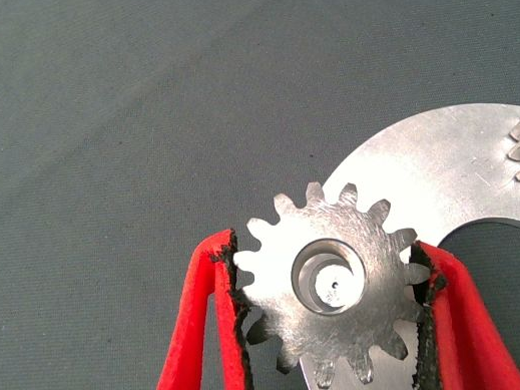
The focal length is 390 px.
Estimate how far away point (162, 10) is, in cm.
18.3
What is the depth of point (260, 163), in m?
0.151
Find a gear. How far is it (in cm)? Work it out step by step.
Position in the image: (332, 275)
Endpoints: (246, 298), (425, 268)
Span in pixels = sqrt((425 - 246)^2 + (298 - 268)^2) = 181 px
Actual span ≈ 3.8 cm
Distance from the camera = focal length * actual span / span in pixels = 390 * 3.8 / 181 = 8.2 cm
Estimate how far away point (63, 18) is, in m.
0.191
